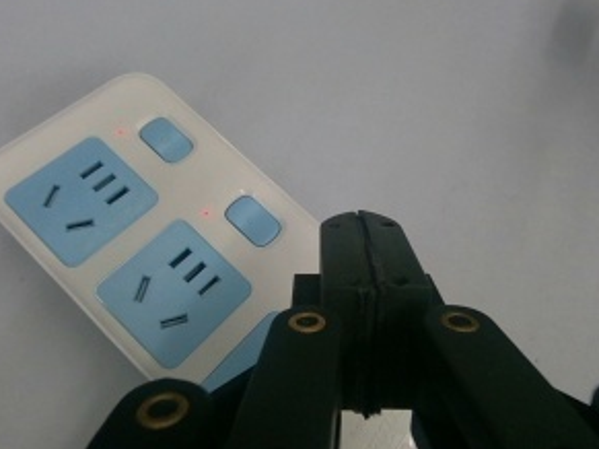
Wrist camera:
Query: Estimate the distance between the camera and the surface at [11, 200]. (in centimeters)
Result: 13.8
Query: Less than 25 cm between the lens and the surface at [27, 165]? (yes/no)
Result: yes
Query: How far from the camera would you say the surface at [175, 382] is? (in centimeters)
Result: 6.2
